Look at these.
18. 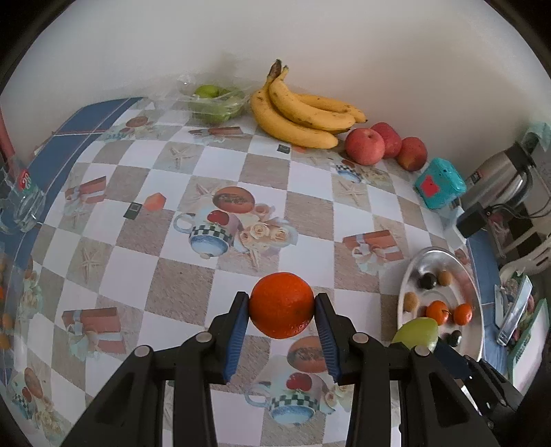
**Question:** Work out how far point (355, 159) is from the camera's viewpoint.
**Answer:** 34.6 cm

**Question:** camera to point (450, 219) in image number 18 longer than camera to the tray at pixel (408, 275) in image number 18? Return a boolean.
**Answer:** true

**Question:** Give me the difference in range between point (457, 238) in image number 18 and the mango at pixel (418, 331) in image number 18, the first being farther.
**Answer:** 17.9 cm

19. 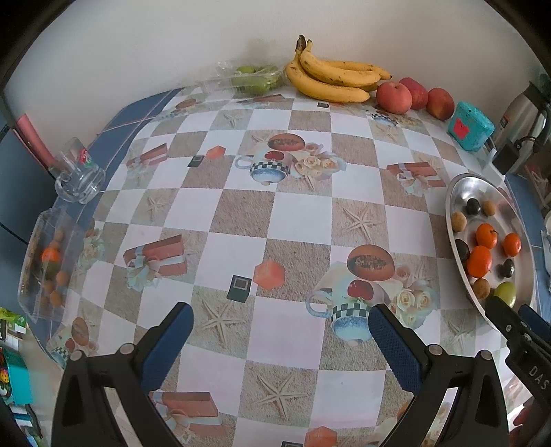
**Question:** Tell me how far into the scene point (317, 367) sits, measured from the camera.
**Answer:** 16.5 cm

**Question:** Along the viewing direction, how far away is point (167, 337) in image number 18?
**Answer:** 17.2 cm

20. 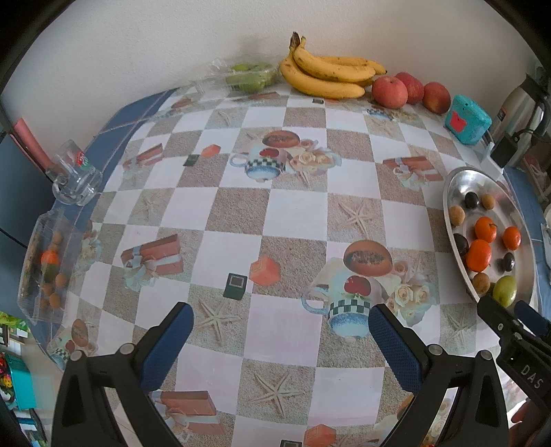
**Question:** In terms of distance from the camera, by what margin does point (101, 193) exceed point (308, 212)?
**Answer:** 5.0 cm

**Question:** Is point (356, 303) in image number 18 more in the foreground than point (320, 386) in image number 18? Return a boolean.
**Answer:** false

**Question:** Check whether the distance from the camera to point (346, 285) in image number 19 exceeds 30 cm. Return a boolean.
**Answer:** false

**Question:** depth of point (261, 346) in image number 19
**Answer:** 17.7 cm

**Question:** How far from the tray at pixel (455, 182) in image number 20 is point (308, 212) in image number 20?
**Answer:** 21.9 cm

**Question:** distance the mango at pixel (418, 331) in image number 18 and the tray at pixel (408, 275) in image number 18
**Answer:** 11.4 cm

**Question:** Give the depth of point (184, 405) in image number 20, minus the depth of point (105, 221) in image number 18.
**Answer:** -5.6 cm

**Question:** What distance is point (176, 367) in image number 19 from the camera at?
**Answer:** 16.9 cm

